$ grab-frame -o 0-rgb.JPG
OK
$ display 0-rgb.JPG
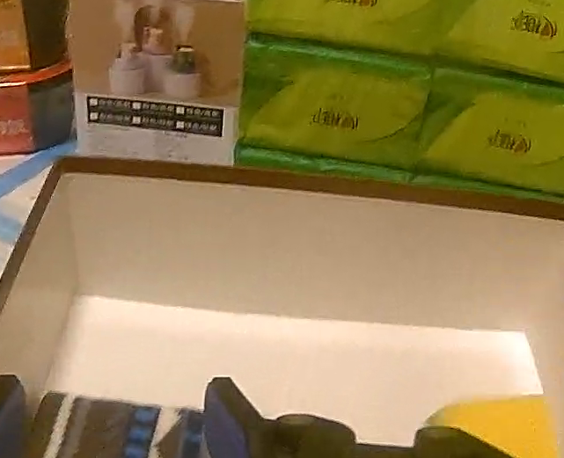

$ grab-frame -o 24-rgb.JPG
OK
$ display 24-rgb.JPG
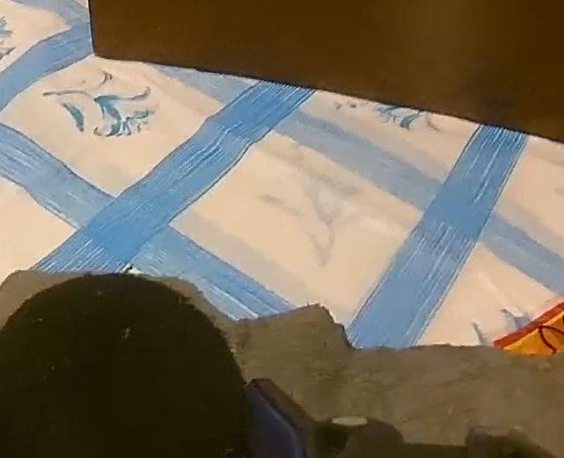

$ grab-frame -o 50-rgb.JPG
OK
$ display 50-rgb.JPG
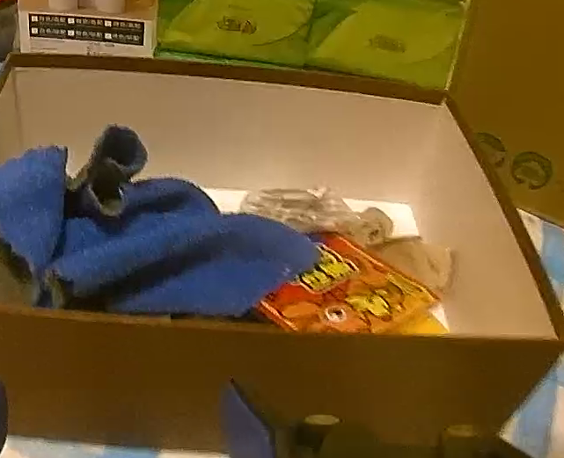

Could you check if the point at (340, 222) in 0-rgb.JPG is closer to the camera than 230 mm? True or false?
False
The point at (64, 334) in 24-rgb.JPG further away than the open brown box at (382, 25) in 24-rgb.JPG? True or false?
False
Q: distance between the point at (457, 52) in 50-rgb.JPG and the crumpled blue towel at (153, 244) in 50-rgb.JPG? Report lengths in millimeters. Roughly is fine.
337 mm
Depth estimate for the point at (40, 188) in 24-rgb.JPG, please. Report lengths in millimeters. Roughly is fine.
287 mm
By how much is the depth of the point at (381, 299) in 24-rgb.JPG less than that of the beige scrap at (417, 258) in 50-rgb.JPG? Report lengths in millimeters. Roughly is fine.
196 mm
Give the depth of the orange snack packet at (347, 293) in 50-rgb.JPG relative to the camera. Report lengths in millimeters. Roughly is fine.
429 mm
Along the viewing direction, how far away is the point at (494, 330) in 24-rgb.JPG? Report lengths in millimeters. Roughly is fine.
273 mm
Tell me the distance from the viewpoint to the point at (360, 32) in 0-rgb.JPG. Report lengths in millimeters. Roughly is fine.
426 mm
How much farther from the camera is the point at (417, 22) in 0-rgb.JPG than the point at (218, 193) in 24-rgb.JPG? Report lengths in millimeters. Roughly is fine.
120 mm
